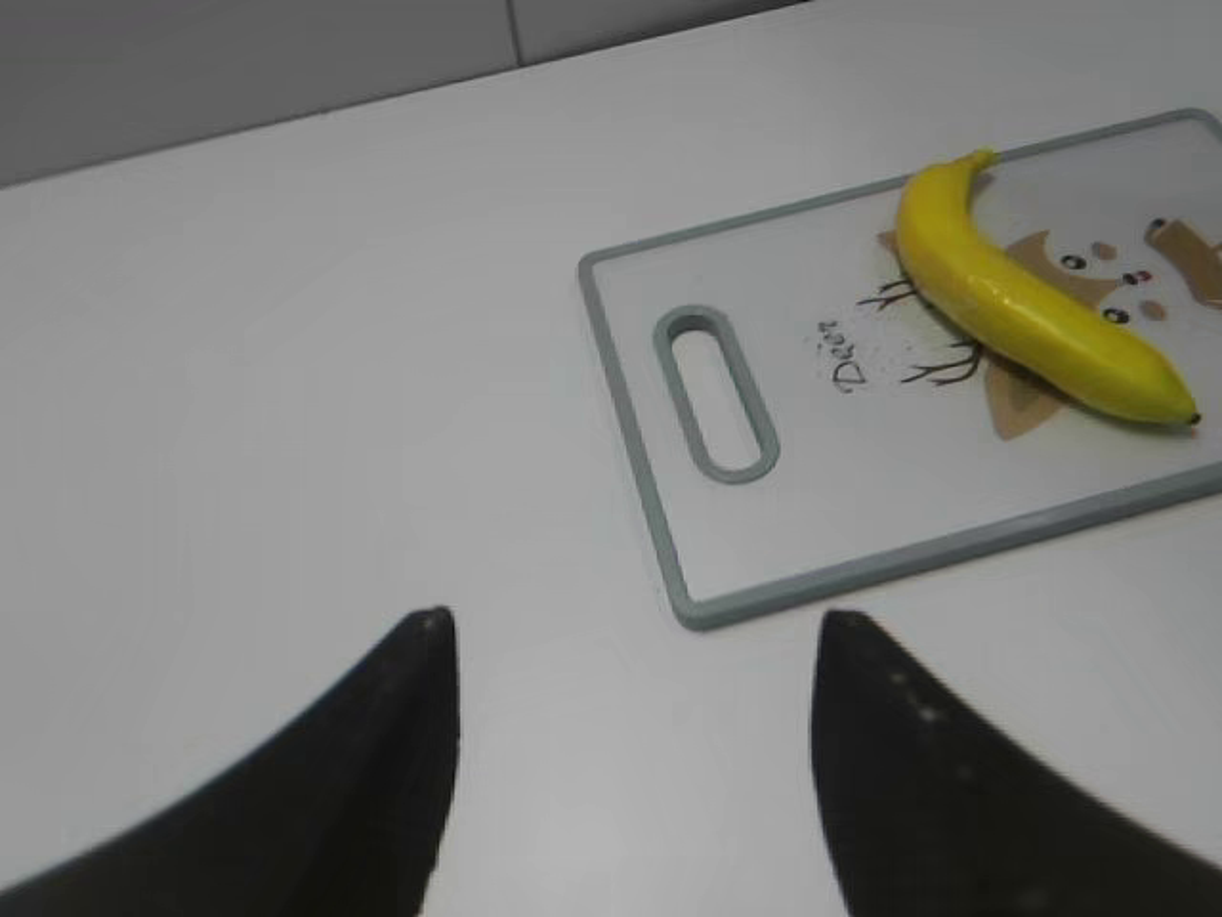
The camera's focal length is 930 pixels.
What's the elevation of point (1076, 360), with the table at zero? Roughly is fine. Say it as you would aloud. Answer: three centimetres
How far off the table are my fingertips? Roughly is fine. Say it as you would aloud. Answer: twenty-four centimetres
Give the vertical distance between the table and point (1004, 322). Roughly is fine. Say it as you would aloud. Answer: three centimetres
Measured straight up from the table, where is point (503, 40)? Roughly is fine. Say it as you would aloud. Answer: two centimetres
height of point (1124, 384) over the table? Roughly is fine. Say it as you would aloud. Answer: three centimetres
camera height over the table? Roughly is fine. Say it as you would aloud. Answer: thirty-six centimetres
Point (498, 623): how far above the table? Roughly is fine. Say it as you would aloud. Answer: zero centimetres
